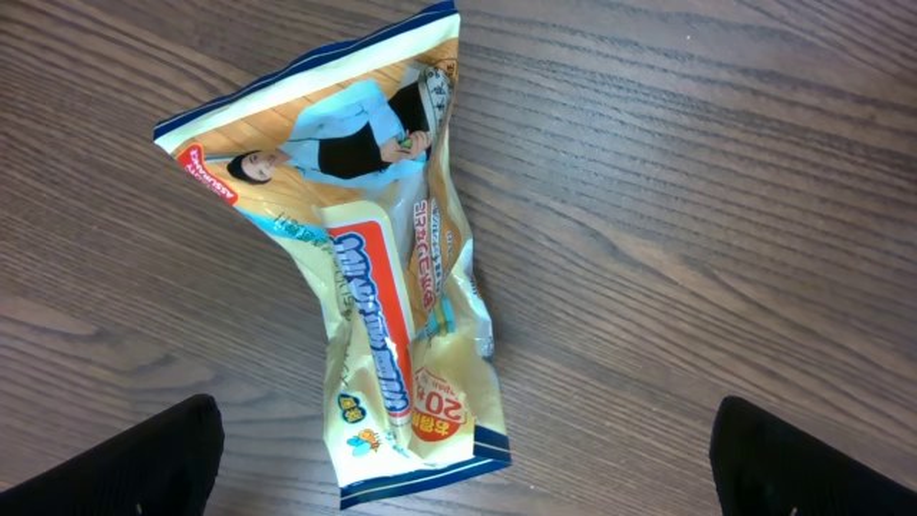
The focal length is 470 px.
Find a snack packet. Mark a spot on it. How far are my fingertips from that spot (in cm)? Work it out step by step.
Where the fingertips would meet: at (455, 424), depth: about 9.5 cm
Snack packet: at (317, 148), depth: about 17.4 cm
Ahead = object depth - fingertip depth = 17.4 - 9.5 = 7.9 cm
Right of the fingertips: about -5.3 cm
Down from the fingertips: about -7.5 cm
Total distance = sqrt(ahead^2 + right^2 + down^2) = sqrt(7.9^2 + (-5.3)^2 + (-7.5)^2) = 12.1 cm
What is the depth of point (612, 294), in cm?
25.5
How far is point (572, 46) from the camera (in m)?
0.229
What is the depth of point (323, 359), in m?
0.263
